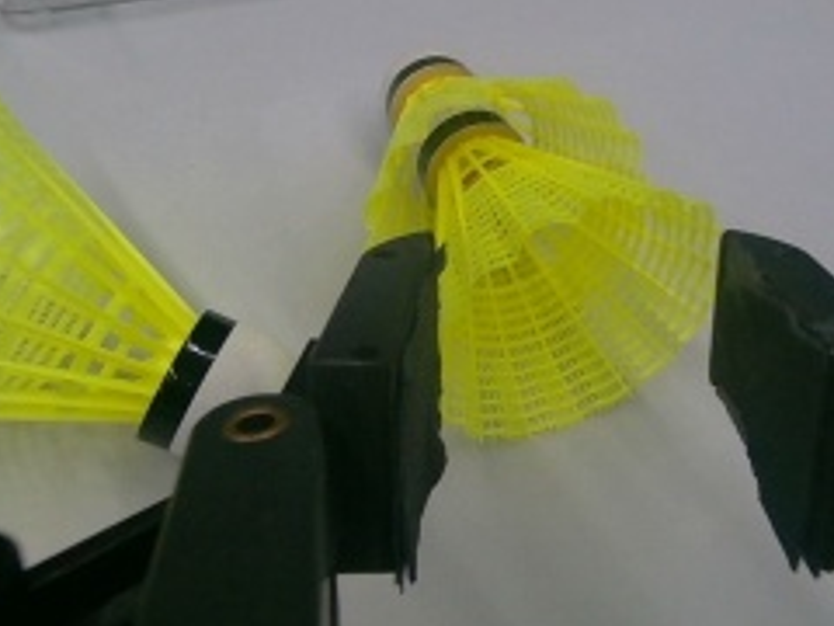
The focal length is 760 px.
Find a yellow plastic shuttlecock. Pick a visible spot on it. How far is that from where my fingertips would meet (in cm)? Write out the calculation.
Where the fingertips would meet: at (572, 287), depth ≈ 11.2 cm
Yellow plastic shuttlecock: at (578, 248), depth ≈ 17.8 cm
Forward = object depth − fingertip depth = 17.8 − 11.2 = 6.6 cm
Right of the fingertips ≈ 0.7 cm
Down from the fingertips ≈ -0.5 cm
Total distance = √(forward² + right² + down²) = √(6.6² + 0.7² + (-0.5)²) = 6.7 cm
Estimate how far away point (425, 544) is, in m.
0.146
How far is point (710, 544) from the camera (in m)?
0.157
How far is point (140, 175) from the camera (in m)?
0.191
